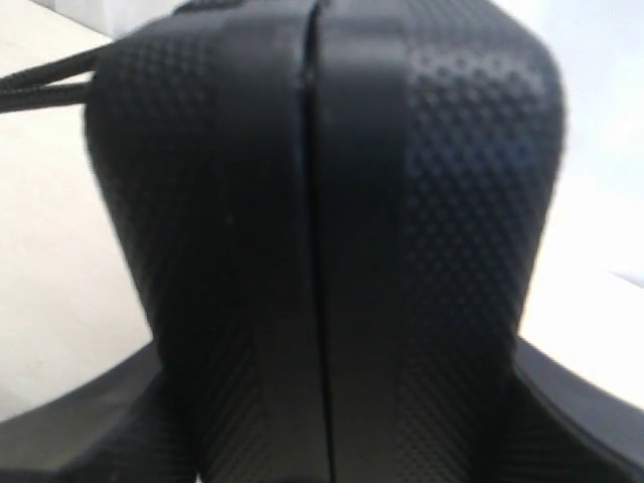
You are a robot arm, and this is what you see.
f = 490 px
1. Check if the spot at pixel (61, 191) is closer to camera than the spot at pixel (625, 200). Return a boolean.
true
2. Which has the larger depth value, the spot at pixel (560, 383) or the spot at pixel (42, 153)?
the spot at pixel (42, 153)
3. If I'm looking through this camera, how far away is the spot at pixel (39, 61)?
about 48.4 centimeters
4. Is the spot at pixel (558, 348) less than 20 centimeters away from where the picture was taken? Return a boolean.
false
